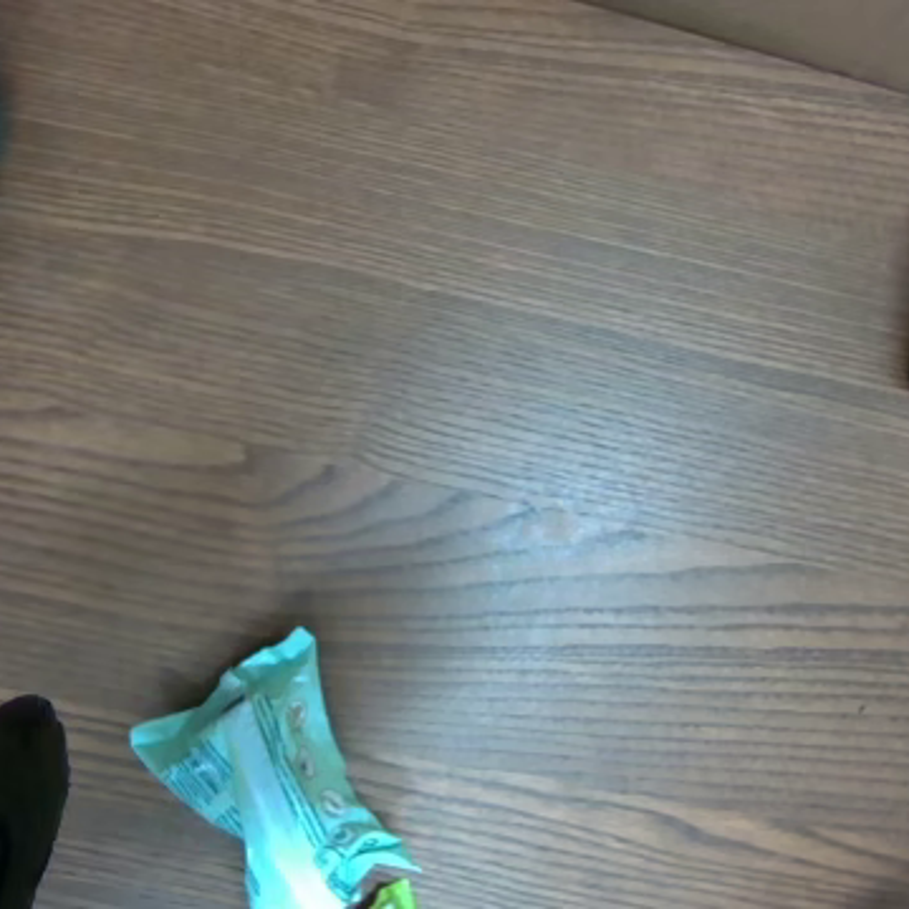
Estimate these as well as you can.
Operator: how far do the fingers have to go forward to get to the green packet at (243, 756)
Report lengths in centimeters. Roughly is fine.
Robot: That'd be 16cm.
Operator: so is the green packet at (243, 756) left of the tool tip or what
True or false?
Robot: true
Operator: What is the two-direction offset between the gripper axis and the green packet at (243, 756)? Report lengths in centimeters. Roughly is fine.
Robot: Go 9cm to the left and 17cm down.
